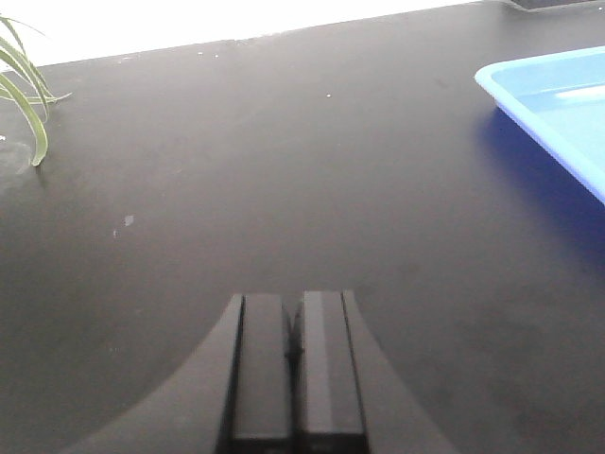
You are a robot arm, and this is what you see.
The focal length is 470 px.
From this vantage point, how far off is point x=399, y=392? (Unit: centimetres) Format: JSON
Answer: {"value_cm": 7.7}
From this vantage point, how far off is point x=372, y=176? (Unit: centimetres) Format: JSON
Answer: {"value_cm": 38.2}
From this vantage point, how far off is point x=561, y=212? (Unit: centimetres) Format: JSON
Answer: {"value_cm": 31.5}
